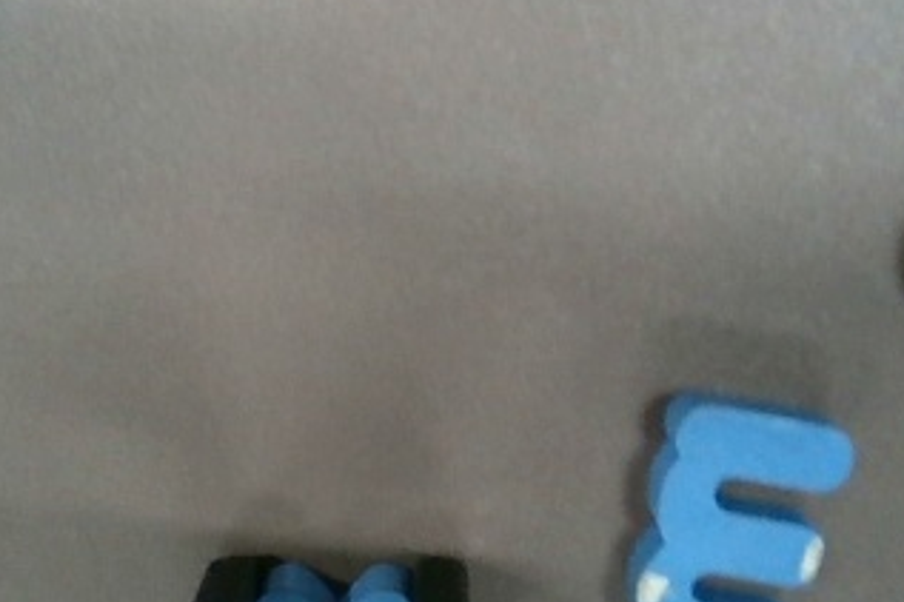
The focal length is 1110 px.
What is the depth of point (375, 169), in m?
0.146
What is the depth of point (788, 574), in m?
0.147
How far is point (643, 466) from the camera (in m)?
0.152
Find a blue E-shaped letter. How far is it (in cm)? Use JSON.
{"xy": [737, 532], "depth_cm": 14.6}
